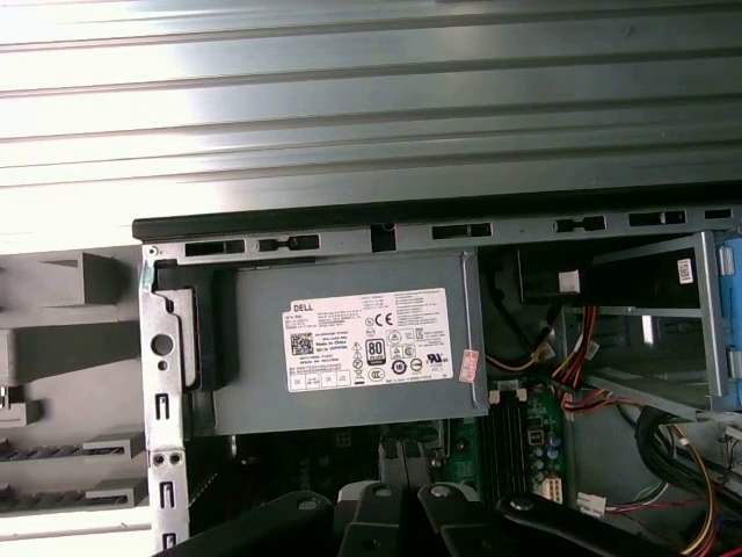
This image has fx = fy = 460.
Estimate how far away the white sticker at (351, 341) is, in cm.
21.6
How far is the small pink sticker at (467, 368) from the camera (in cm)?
22.3
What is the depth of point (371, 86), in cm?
38.2
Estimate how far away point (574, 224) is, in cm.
21.0
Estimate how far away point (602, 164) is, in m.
0.38
